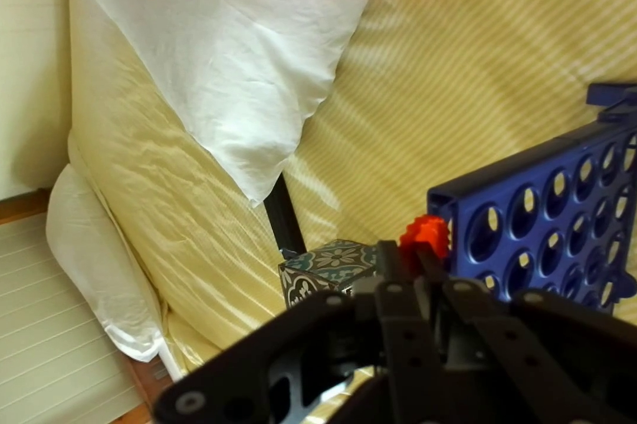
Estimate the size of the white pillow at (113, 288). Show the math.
Physical size: about 64.5 cm
Edges: (52, 188), (155, 355)
Size in pixels = sqrt((155 - 52)^2 + (355 - 188)^2) = 196 px
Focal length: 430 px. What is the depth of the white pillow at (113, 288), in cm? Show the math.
Distance from the camera = focal length * physical size / size in pixels = 430 * 64.5 / 196 = 141.5 cm
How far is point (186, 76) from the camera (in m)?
0.450
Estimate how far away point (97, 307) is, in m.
1.372
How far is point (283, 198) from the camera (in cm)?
65.1
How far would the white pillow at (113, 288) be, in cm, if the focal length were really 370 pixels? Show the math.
Distance from the camera = focal length * physical size / size in pixels = 370 * 64.5 / 196 = 121.8 cm
